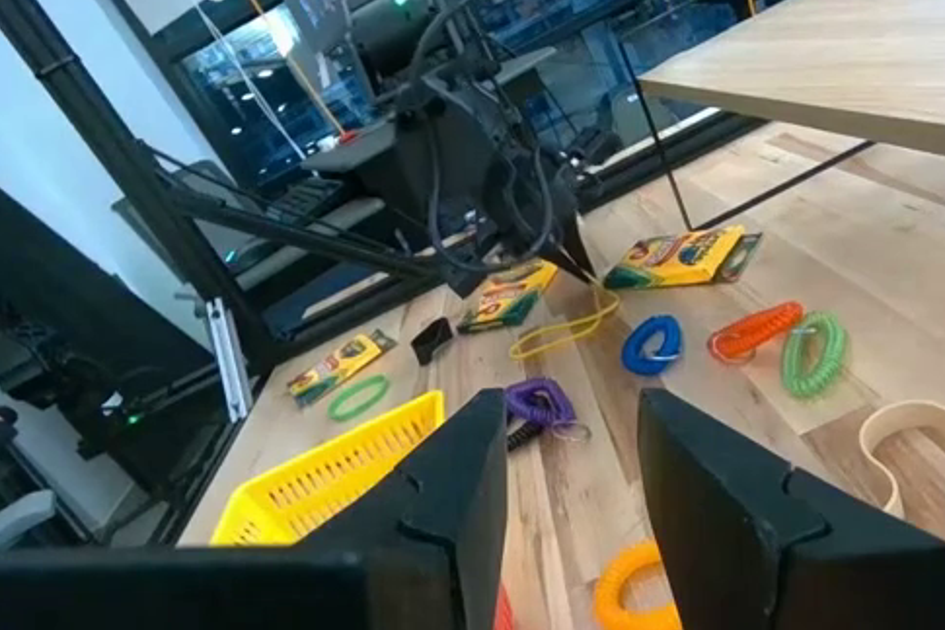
<question>End effector frame, image vertical: up or down toward the yellow basket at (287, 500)?
A. up
B. down</question>
<answer>B</answer>
<question>Sideways, where's the yellow basket compared to the fingertips?
A. right by 16.8 cm
B. left by 16.8 cm</question>
<answer>B</answer>
<question>What forward advance puts the fingertips level with the orange coil at (737, 340)?
A. 25.6 cm
B. 11.7 cm</question>
<answer>A</answer>
<question>What is the remaining forward travel for the fingers to reach the yellow basket?
A. 6.2 cm
B. 12.2 cm
C. 23.9 cm</question>
<answer>C</answer>
